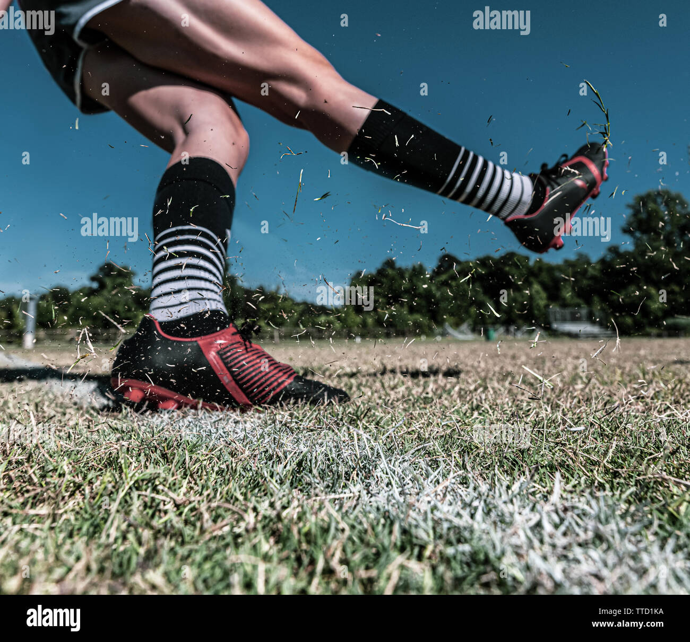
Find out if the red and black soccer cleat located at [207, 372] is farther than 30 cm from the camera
yes

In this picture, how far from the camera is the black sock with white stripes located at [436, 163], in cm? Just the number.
76.1

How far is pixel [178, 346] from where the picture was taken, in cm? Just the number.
69.8

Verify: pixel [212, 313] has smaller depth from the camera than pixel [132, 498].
no

